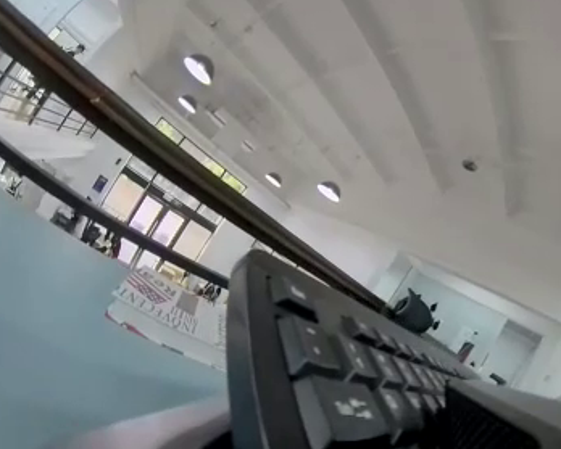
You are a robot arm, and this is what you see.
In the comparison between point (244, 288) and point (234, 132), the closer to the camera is point (244, 288).
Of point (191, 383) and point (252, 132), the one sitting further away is point (252, 132).
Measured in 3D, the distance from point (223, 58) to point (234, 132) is 1.92 metres.
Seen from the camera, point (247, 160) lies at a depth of 6.82 metres.
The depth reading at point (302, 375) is 0.08 metres.
